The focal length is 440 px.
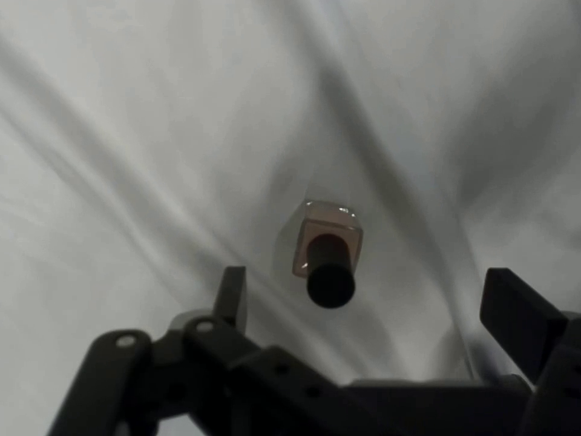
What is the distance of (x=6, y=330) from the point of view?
9.83 inches

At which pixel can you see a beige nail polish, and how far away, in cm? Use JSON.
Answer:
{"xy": [327, 252], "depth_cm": 16.4}

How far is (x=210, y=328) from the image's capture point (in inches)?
4.48

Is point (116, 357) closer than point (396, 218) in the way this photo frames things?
Yes

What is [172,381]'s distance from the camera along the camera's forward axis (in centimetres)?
11.2

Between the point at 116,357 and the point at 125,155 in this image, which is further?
the point at 125,155

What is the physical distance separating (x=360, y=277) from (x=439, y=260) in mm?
41

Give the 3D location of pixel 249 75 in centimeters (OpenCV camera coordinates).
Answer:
(-2.0, -6.8, 21.4)

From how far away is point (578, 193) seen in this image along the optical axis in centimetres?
22.1

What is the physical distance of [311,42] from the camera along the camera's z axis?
0.685ft

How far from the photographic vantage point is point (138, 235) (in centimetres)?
22.9

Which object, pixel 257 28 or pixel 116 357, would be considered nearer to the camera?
pixel 116 357

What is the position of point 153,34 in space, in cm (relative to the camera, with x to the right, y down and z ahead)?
(-6.5, -8.7, 21.1)

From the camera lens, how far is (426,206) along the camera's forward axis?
0.734 feet

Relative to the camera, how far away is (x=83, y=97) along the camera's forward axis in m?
0.218

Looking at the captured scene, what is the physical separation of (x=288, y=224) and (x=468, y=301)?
10.2 centimetres

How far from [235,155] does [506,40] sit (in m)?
0.138

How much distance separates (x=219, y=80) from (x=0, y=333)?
190 mm
